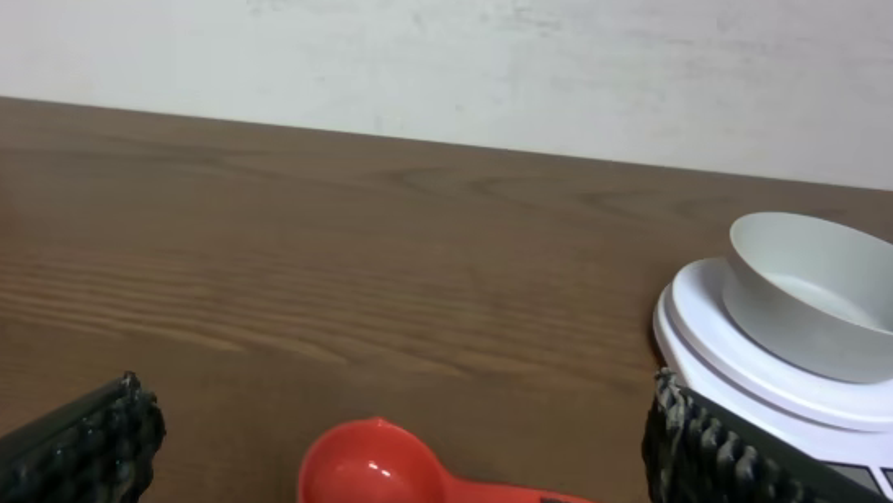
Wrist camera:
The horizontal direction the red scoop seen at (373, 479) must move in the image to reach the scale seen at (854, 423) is right.
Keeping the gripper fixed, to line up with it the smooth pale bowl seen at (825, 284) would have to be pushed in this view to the left.
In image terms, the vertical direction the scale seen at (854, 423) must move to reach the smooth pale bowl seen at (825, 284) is up.
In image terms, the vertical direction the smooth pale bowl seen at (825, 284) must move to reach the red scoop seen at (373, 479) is down.
